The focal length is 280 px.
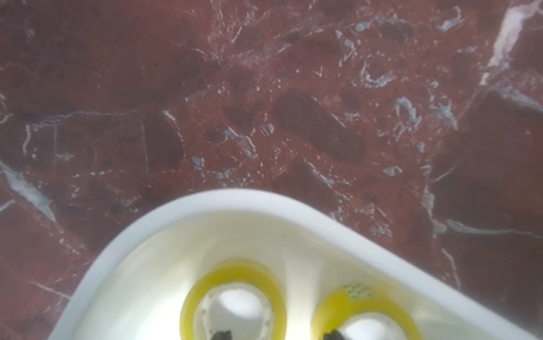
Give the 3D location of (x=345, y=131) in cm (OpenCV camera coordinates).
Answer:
(3.9, -1.8, 14.7)

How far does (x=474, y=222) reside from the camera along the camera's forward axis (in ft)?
0.470

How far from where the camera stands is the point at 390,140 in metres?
0.147

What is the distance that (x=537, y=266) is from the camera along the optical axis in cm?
14.1

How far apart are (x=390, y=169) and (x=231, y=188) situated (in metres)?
0.084

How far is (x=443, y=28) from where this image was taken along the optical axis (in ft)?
0.499

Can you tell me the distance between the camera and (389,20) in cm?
15.2

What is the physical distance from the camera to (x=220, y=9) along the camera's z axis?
15.3 centimetres

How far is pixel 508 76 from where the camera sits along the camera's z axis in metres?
0.150

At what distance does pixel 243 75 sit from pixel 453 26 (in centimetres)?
11.5

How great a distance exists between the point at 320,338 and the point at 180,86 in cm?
13.6

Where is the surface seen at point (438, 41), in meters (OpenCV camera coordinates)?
(0.089, -0.063, 0.152)

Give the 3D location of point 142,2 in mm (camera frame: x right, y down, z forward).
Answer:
(-68, -82, 153)

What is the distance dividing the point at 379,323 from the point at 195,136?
124 millimetres

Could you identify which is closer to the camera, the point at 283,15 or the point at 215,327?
the point at 215,327

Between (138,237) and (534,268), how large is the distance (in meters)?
0.190

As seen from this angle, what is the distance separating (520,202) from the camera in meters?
0.144

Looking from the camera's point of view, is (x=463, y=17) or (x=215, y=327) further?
(x=463, y=17)

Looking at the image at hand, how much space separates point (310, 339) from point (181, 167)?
104mm

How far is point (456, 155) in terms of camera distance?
14.6cm
